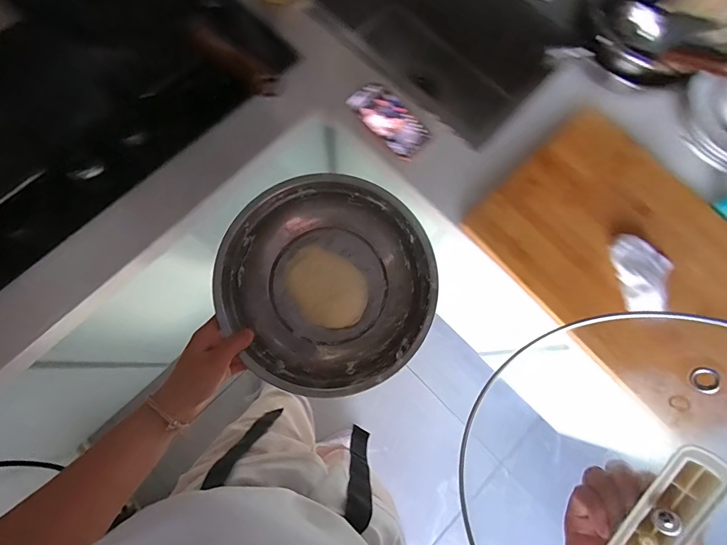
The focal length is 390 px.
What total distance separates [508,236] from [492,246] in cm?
3.2

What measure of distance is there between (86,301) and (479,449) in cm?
129.8

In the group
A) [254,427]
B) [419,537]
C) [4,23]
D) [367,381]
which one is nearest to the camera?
[367,381]

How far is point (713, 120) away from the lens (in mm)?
716

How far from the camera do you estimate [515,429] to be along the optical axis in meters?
1.349

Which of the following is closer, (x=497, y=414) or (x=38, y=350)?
(x=38, y=350)

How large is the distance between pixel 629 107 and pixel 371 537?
86.2cm

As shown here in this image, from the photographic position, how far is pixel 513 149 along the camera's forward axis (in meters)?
0.724

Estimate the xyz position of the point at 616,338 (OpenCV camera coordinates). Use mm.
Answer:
(453, 118, 705)

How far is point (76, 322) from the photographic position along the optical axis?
661mm

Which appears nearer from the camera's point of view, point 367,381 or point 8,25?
point 367,381

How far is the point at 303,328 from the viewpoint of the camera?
19.03 inches

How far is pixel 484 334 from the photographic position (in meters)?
1.328

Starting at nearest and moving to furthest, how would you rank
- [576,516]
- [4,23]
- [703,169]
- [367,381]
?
[576,516] < [367,381] < [703,169] < [4,23]

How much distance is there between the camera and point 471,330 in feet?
4.477

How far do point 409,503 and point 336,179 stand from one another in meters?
1.292

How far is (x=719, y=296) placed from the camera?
0.653 m

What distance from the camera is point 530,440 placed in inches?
51.33

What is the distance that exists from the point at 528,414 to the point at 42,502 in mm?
1329

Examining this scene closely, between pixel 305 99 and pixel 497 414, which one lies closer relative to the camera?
pixel 305 99

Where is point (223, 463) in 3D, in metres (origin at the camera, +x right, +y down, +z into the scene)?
(-0.172, 0.234, 0.481)

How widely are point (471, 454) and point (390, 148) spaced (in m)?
1.184

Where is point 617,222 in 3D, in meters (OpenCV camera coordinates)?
(0.439, -0.086, 0.679)
